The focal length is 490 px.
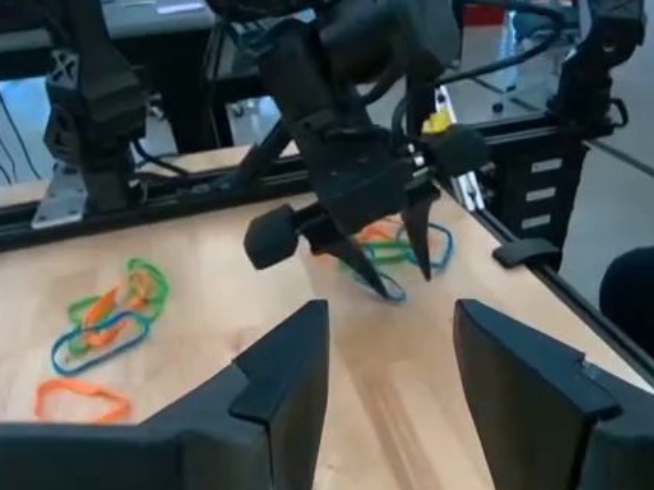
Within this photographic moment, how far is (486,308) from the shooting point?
9.8cm

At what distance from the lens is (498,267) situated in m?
0.432

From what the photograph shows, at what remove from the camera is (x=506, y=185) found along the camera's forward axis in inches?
24.99

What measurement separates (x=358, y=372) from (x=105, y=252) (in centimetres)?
30.3

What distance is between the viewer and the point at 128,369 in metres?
0.368

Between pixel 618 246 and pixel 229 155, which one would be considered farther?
pixel 618 246

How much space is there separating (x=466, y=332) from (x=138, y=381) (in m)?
0.317

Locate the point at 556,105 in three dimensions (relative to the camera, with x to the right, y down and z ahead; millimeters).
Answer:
(313, -190, 655)

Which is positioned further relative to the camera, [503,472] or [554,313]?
[554,313]

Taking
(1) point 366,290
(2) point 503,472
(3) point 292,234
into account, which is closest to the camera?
(2) point 503,472

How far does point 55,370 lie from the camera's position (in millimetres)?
371

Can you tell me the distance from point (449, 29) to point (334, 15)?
72mm

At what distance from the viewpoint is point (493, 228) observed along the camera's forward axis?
0.488 meters

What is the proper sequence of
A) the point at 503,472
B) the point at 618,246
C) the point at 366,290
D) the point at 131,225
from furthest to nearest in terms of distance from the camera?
the point at 618,246
the point at 131,225
the point at 366,290
the point at 503,472

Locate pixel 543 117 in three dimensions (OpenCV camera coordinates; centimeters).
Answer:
(30.0, -17.6, 66.5)

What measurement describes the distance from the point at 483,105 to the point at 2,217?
9.715ft

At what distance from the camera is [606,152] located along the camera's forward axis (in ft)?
8.045

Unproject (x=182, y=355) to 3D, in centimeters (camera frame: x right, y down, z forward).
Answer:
(-10.8, 8.4, 37.5)

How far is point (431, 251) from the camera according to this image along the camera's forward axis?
0.462m

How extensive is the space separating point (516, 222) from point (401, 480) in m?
0.479

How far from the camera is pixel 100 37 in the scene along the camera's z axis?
0.452 metres

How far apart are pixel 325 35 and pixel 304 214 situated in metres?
0.125

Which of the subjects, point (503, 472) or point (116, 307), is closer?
point (503, 472)
